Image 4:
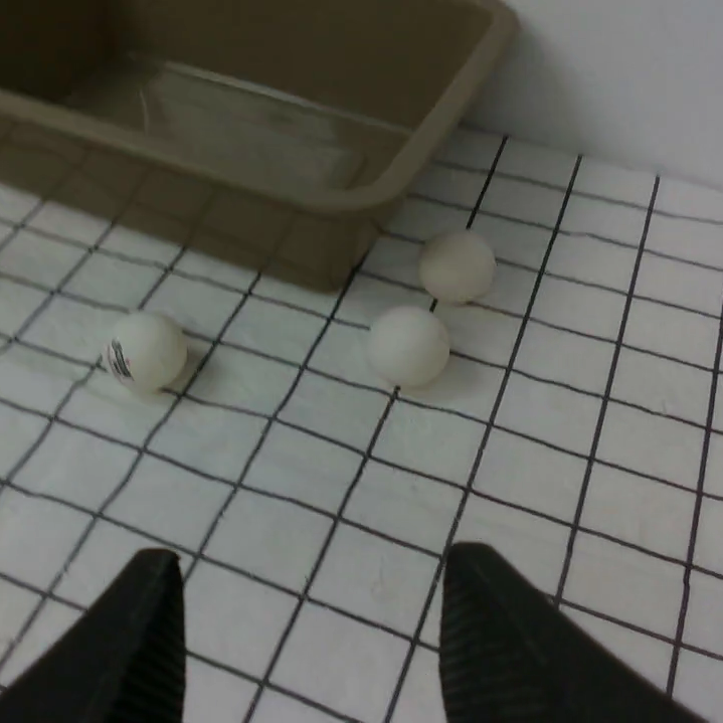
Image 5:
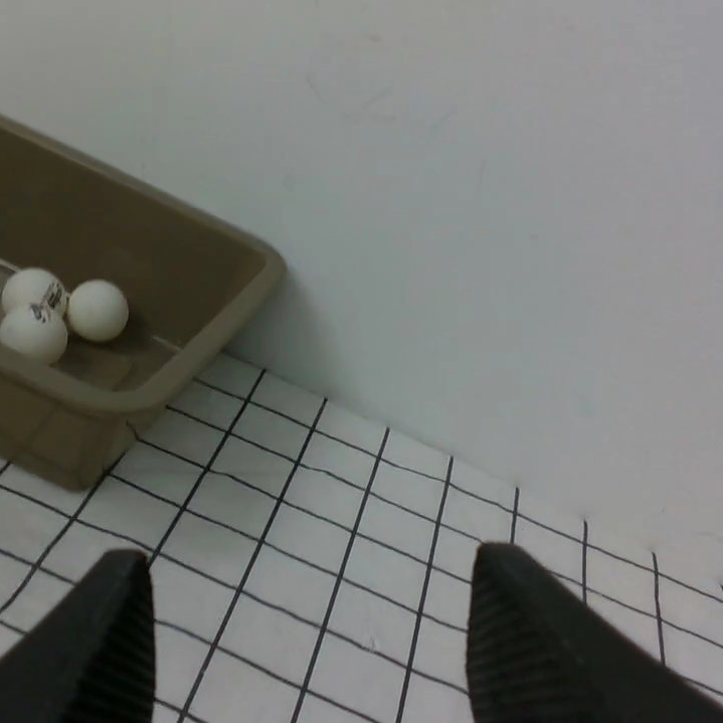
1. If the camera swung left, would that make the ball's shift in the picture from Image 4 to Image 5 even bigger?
no
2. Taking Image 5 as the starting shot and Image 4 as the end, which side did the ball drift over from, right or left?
left
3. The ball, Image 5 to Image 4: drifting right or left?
right
